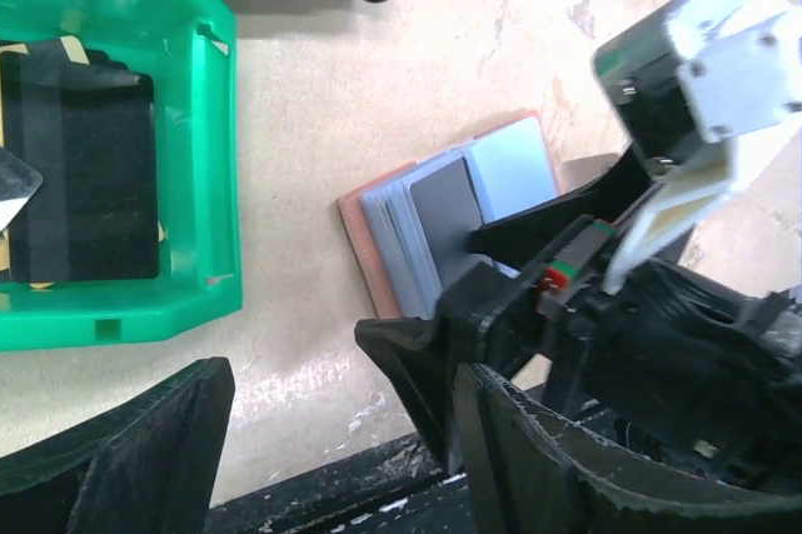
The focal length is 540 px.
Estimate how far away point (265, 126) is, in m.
0.257
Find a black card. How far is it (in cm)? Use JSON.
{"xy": [76, 118], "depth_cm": 20.7}
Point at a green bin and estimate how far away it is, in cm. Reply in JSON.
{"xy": [158, 23], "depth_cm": 20.0}
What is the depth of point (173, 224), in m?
0.216
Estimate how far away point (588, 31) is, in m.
0.376
